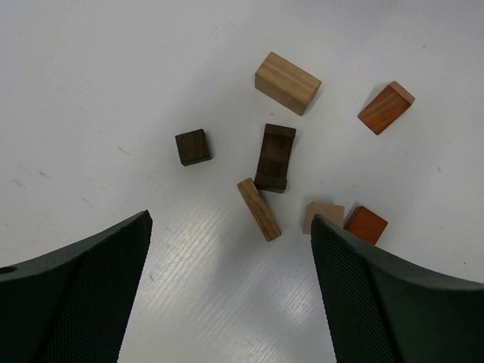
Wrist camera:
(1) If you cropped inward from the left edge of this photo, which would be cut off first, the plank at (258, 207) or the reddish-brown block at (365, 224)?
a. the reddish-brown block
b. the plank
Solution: b.
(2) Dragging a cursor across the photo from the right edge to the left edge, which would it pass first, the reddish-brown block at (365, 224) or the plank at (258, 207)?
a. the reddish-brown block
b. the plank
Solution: a.
